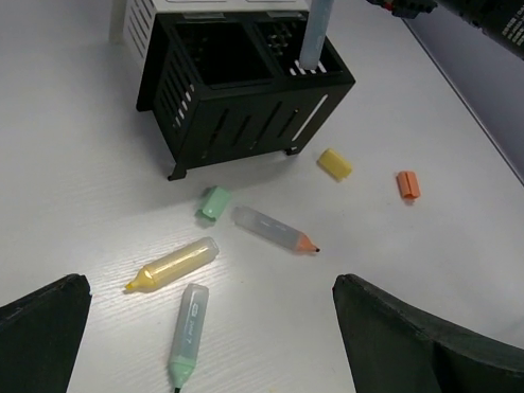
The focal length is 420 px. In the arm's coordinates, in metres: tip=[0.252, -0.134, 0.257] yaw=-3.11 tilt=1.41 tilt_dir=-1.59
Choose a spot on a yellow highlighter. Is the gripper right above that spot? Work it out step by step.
Yellow highlighter: at (168, 268)
Where the gripper would land: (130, 390)
Error right in the picture ≈ 0.022 m
Error up in the picture ≈ 0.110 m
Picture right, in the arm's axes = (cos(yaw), sin(yaw)) = (cos(-3.11), sin(-3.11)) = (-1.000, -0.032)
Picture up, in the arm's axes = (-sin(yaw), cos(yaw)) = (0.032, -1.000)
Move = error right × picture right + error up × picture up = 0.022 × (-1.000, -0.032) + 0.110 × (0.032, -1.000) = (-0.018, -0.111) m
Target = tip + move = (0.252, -0.134) + (-0.018, -0.111) = (0.234, -0.245) m
Length of the move = √((-0.018)² + (-0.111)²) = 0.112 m
Lined up (within 0.02 m)? 0.112 ≥ 0.02, so no
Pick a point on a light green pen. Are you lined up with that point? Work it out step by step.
Light green pen: at (194, 300)
Where the gripper would land: (130, 390)
Error right in the picture ≈ 0.051 m
Error up in the picture ≈ 0.082 m
Picture right, in the arm's axes = (cos(yaw), sin(yaw)) = (cos(-3.11), sin(-3.11)) = (-1.000, -0.032)
Picture up, in the arm's axes = (-sin(yaw), cos(yaw)) = (0.032, -1.000)
Move = error right × picture right + error up × picture up = 0.051 × (-1.000, -0.032) + 0.082 × (0.032, -1.000) = (-0.048, -0.084) m
Target = tip + move = (0.252, -0.134) + (-0.048, -0.084) = (0.204, -0.218) m
Length of the move = √((-0.048)² + (-0.084)²) = 0.097 m
Lined up (within 0.02 m)? 0.097 ≥ 0.02, so no
